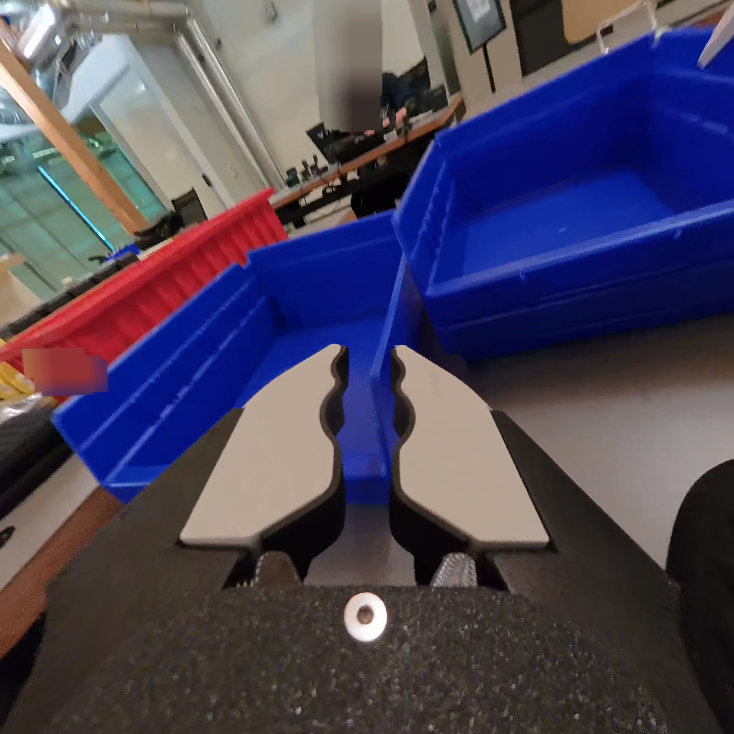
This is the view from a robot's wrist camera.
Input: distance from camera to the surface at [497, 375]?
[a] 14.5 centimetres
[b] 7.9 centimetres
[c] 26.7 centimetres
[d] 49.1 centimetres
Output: [c] 26.7 centimetres
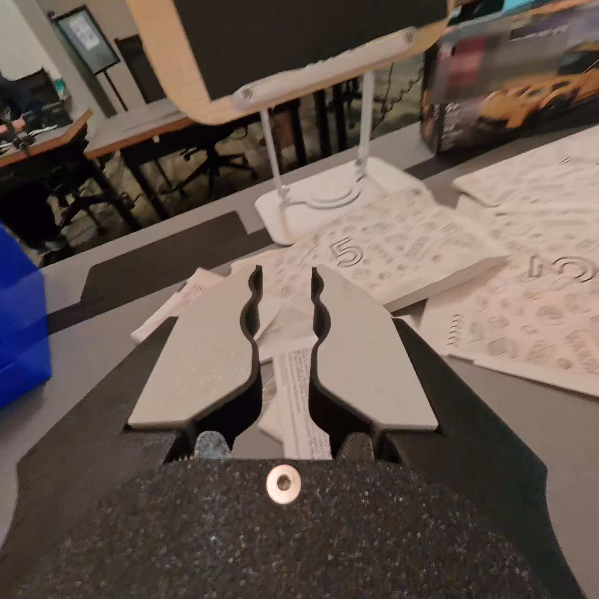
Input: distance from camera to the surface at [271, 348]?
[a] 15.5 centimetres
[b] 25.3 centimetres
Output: [b] 25.3 centimetres
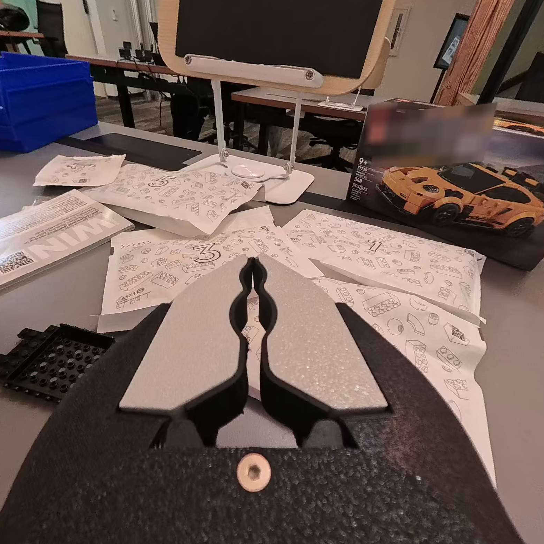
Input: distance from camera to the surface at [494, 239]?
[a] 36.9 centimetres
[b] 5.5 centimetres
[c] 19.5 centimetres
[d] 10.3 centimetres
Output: [a] 36.9 centimetres
